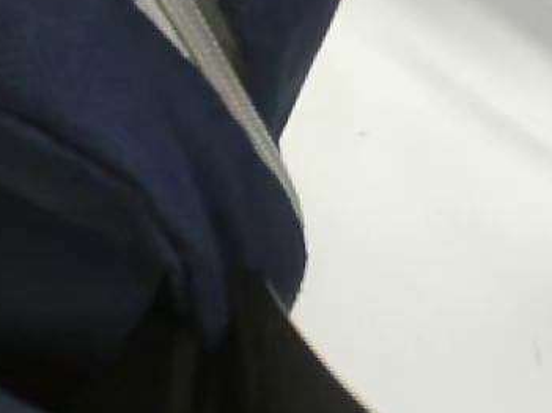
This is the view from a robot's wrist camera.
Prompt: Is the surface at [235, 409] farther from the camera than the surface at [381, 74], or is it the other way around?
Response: The surface at [381, 74].

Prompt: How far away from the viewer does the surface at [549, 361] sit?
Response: Around 31.0 centimeters.

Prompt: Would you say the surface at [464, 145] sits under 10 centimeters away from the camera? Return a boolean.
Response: False

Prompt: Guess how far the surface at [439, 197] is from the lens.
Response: Around 32.5 centimeters.

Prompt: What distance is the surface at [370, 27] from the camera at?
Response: Around 35.4 centimeters.

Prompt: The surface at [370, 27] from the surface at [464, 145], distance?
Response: Around 6.8 centimeters.

